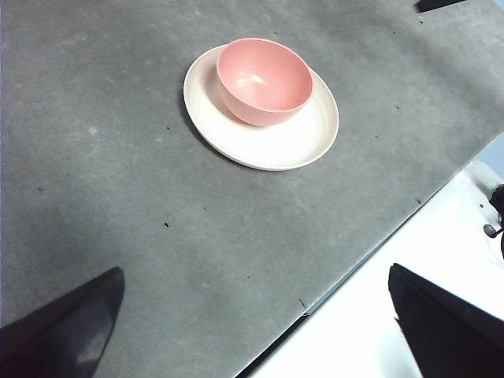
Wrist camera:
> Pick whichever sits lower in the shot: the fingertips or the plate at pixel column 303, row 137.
The fingertips
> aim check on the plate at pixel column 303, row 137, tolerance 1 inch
No
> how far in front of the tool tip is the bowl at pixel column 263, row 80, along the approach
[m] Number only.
0.400
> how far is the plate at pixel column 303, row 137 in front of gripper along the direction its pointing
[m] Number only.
0.351
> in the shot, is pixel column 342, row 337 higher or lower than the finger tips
Lower
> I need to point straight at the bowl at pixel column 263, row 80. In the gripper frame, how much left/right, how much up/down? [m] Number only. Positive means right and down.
0.006, -0.039
